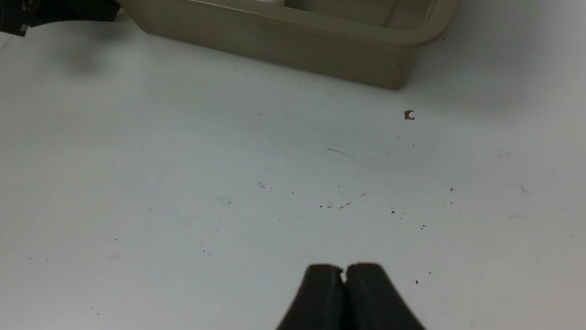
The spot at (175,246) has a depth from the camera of 46.6 cm.
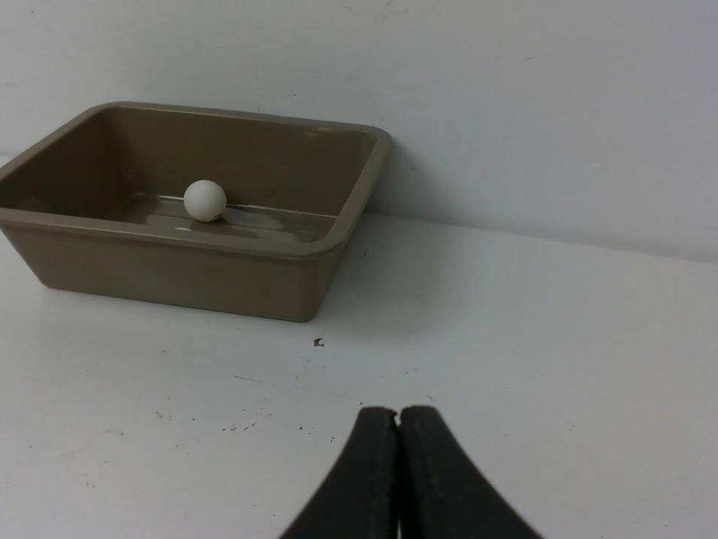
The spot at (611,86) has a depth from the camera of 56.3 cm.
